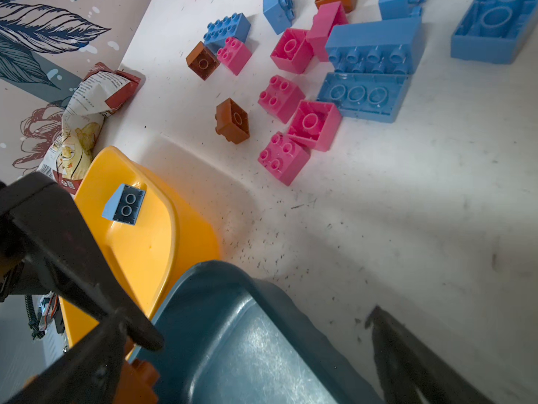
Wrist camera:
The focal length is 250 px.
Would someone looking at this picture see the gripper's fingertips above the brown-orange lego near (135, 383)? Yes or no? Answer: Yes.
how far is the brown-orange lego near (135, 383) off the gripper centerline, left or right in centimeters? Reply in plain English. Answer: The left/right displacement of the brown-orange lego near (135, 383) relative to the tool tip is 4.3 cm to the left.
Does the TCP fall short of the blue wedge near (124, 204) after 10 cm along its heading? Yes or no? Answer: yes
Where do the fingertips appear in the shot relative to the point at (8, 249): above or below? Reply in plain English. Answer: In the shot, the fingertips are below the point at (8, 249).
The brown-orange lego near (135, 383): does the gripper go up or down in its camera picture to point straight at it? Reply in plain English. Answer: To be aimed dead at the brown-orange lego near (135, 383), I should move in my camera view down.
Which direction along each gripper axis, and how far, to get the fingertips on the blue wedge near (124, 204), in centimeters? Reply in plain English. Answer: The TCP reaches the blue wedge near (124, 204) after a tool-frame translation of 16.7 cm to the left, 9.2 cm down and 22.9 cm forward.
